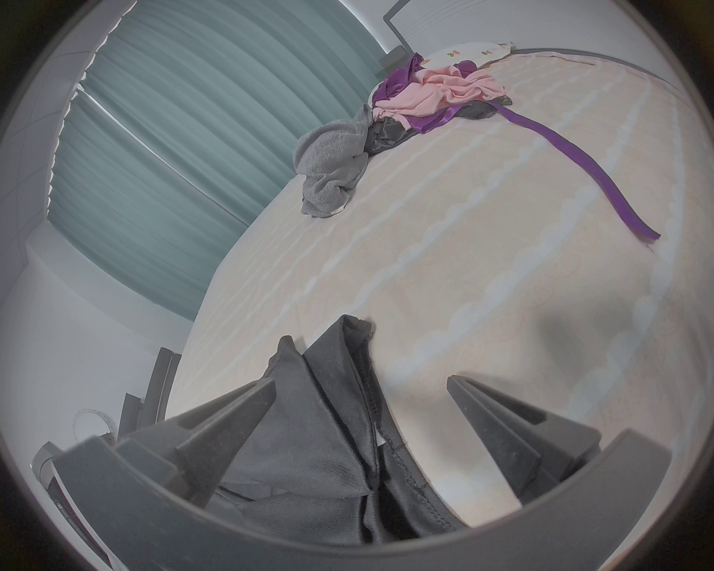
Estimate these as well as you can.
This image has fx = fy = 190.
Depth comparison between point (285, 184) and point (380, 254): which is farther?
point (285, 184)
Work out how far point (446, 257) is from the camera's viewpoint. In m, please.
0.140 m
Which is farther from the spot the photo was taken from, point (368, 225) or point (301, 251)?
point (301, 251)
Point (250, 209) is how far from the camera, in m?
1.426 m
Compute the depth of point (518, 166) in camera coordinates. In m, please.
0.130 m
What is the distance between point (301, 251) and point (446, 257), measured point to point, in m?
0.247 m
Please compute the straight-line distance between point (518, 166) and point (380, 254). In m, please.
0.162 m
